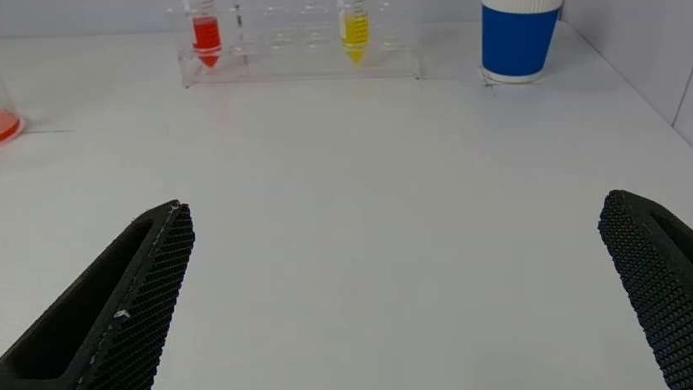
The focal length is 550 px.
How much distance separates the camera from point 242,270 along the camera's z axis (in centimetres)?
32.0

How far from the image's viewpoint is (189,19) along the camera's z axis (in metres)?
0.541

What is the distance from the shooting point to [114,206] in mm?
384

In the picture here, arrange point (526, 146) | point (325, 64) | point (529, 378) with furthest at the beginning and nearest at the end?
point (325, 64) → point (526, 146) → point (529, 378)

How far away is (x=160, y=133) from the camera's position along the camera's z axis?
1.546 feet

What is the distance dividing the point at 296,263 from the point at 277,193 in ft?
0.256

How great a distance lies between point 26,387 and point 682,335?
0.102 meters

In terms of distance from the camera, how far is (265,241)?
344 millimetres

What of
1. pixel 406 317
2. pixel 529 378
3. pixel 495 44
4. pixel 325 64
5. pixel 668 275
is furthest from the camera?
pixel 325 64

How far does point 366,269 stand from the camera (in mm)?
317

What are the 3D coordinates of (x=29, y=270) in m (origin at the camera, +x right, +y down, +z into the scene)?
(-0.192, 0.046, 0.329)

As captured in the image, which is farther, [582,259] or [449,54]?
[449,54]

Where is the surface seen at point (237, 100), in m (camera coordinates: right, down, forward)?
(-0.102, -0.087, 0.520)

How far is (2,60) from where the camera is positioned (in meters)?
0.644

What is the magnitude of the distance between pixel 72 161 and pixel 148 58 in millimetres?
223

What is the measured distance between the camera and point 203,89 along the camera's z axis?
546 mm

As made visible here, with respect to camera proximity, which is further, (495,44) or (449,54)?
(449,54)

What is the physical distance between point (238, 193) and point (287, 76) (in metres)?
0.211

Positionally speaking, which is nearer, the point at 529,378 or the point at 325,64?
the point at 529,378

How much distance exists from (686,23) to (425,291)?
31.5cm

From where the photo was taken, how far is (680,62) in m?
0.434

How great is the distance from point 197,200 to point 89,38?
0.422m

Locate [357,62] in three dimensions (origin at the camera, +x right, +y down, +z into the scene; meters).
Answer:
(0.011, -0.132, 0.556)
